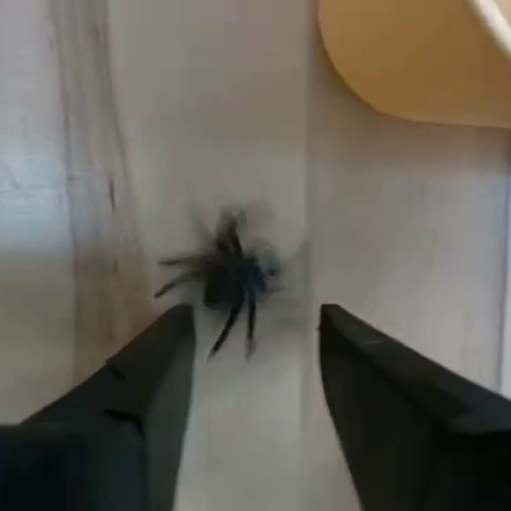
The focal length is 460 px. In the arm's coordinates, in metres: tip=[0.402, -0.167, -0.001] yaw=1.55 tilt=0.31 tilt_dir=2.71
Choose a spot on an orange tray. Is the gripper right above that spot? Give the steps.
Orange tray: pixel (452, 64)
Going straight down, the gripper lands at: (265, 327)
Error right in the picture ≈ 0.013 m
Error up in the picture ≈ 0.046 m
Picture right, in the arm's axes = (cos(yaw), sin(yaw)) = (cos(1.55), sin(1.55)) = (0.021, 1.000)
Picture up, in the arm's axes = (-sin(yaw), cos(yaw)) = (-1.000, 0.021)
Move = error right · picture right + error up · picture up = 0.013 · (0.021, 1.000) + 0.046 · (-1.000, 0.021) = (-0.046, 0.014) m
New position = tip + move = (0.402, -0.167) + (-0.046, 0.014) = (0.356, -0.153) m
Length of the move = √((-0.046)² + 0.014²) = 0.048 m
Lined up (within 0.02 m)? 0.048 ≥ 0.02, so no
